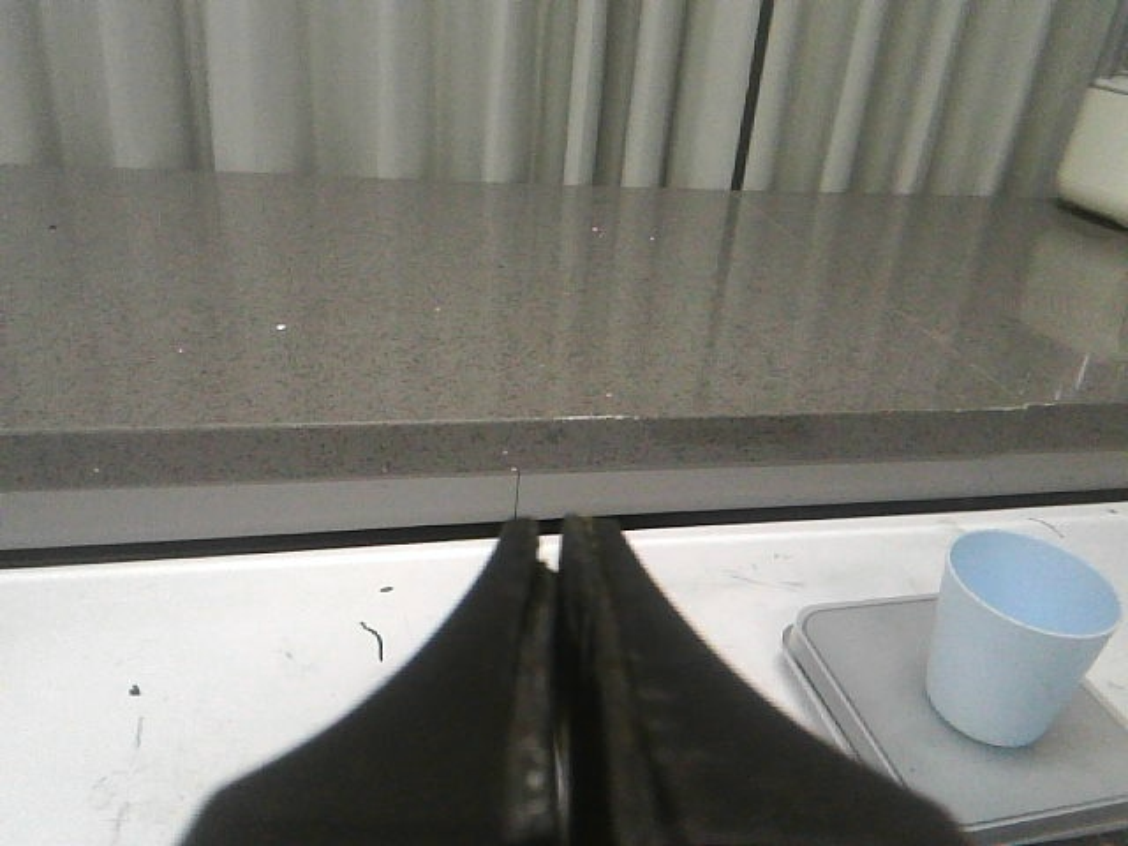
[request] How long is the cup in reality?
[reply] About 0.100 m
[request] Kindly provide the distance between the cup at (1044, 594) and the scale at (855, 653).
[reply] About 0.099 m
